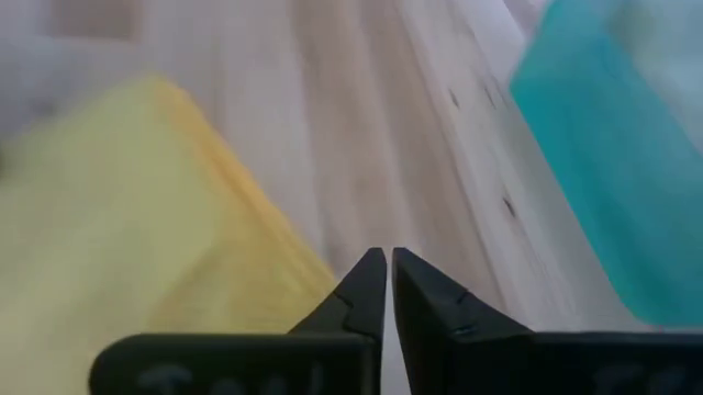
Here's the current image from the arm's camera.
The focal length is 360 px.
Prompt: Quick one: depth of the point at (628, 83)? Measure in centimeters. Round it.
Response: Roughly 16 centimeters.

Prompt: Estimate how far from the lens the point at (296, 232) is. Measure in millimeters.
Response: Approximately 152 millimeters.

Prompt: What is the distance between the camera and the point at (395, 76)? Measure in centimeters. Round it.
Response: 21 centimeters.

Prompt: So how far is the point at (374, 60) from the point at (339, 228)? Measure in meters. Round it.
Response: Somewhere around 0.11 meters.

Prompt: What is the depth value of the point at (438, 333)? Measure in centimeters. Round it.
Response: 6 centimeters from the camera.

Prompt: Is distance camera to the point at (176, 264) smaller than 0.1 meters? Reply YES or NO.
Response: NO.

